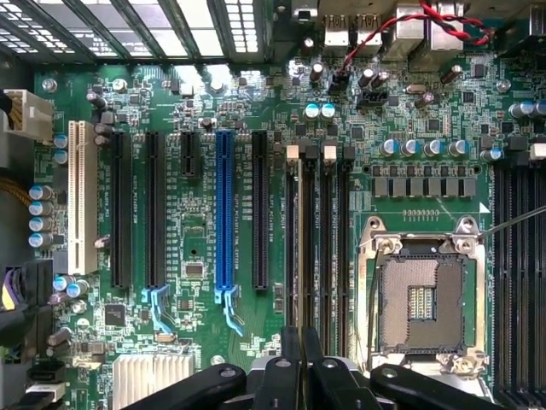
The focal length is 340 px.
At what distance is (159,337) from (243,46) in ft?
0.567

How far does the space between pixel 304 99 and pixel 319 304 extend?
122 mm

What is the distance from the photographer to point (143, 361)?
19.4 cm

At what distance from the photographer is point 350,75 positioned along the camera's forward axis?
0.183 m

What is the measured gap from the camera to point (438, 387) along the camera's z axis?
0.084 metres

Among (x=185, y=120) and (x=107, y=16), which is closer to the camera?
(x=107, y=16)

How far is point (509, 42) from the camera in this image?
0.189 metres

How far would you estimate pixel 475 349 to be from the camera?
0.650 ft

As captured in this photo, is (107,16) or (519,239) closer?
(107,16)

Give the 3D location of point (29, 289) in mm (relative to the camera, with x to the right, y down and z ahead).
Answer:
(-132, 44, 180)

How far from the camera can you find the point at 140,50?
7.39 inches

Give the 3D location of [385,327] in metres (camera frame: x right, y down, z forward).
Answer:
(0.067, 0.070, 0.198)

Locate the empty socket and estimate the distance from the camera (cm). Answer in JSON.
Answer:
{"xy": [422, 294], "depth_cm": 19.8}

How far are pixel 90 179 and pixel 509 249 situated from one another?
0.820ft

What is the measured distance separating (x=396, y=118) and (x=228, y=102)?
101 mm

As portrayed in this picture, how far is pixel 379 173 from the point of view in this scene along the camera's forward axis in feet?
0.654

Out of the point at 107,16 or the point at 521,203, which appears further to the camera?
the point at 521,203

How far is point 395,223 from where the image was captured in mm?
200
